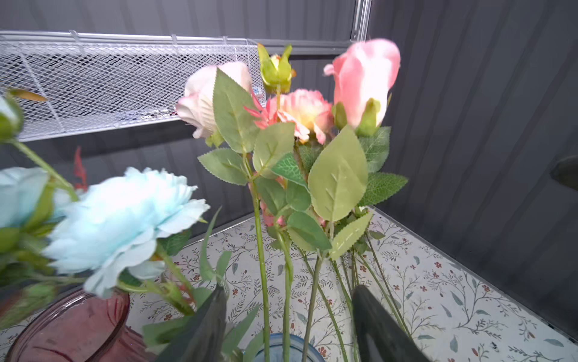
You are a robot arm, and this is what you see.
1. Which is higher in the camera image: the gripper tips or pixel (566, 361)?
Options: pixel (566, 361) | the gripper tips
the gripper tips
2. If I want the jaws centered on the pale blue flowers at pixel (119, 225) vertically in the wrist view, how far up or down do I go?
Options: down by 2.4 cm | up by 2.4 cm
up by 2.4 cm
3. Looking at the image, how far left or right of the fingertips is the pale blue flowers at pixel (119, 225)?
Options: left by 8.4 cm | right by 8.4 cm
left by 8.4 cm
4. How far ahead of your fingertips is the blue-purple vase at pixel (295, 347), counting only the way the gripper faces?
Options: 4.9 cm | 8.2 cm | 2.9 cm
4.9 cm
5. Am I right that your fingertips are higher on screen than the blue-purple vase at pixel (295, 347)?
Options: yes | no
yes
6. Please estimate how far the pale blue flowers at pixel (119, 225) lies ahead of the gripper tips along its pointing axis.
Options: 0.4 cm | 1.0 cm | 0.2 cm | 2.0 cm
2.0 cm
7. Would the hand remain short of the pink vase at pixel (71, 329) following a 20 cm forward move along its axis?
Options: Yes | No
No
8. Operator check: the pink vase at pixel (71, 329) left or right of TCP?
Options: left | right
left
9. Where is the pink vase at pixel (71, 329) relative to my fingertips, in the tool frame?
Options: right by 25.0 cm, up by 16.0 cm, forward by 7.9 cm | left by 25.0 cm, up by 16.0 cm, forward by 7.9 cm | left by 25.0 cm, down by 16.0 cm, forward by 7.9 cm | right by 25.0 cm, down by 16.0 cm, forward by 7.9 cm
left by 25.0 cm, down by 16.0 cm, forward by 7.9 cm
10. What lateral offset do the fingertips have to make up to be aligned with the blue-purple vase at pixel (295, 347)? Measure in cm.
right by 0.7 cm
